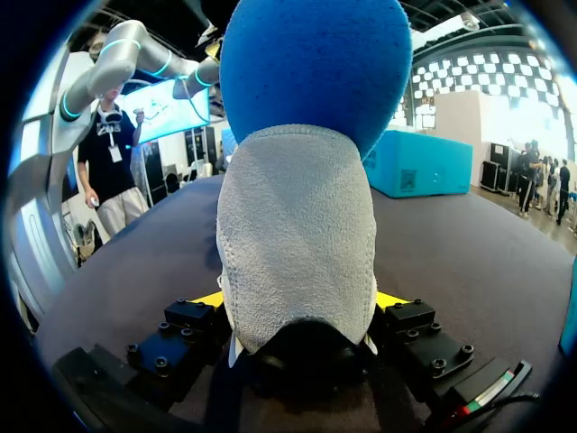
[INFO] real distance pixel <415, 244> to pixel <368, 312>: 17.3cm
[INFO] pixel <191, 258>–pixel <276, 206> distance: 19.5cm
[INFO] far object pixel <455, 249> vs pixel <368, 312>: pixel <455, 249>
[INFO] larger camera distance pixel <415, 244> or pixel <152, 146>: pixel <152, 146>
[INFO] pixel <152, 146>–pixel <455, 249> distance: 327.3cm
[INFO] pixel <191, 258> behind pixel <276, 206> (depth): 13.7cm
